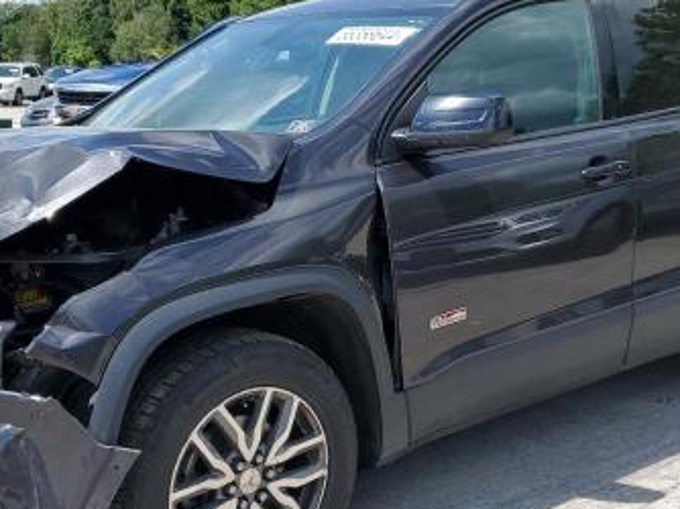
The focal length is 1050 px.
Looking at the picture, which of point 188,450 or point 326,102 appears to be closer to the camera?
point 188,450

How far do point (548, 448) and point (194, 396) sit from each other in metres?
2.05

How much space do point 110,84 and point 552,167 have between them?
16.9m

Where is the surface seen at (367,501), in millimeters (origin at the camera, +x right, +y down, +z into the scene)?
(102, 918, 3848)

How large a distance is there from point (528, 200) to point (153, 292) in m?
1.49

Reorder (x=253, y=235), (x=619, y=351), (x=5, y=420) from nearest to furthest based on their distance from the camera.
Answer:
1. (x=5, y=420)
2. (x=253, y=235)
3. (x=619, y=351)

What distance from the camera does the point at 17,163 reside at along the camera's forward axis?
2804mm

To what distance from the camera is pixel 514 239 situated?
358cm

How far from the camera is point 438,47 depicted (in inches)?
139

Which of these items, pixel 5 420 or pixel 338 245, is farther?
pixel 338 245

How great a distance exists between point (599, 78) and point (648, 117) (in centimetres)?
29

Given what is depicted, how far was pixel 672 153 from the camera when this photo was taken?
166 inches

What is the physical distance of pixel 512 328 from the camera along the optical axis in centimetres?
362

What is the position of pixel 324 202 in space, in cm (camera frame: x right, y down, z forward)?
(-5, -15, 312)

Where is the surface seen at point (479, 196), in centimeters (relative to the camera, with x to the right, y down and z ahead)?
(46, -19, 348)

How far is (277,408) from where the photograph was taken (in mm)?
2998

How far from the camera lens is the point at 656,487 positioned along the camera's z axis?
3.92m

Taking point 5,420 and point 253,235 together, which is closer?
point 5,420

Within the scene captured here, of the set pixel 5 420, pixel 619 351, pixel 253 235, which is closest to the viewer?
pixel 5 420

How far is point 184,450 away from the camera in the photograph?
2.78 m

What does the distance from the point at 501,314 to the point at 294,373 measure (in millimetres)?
907

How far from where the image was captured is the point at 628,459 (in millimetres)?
4195

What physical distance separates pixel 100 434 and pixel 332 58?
5.53ft
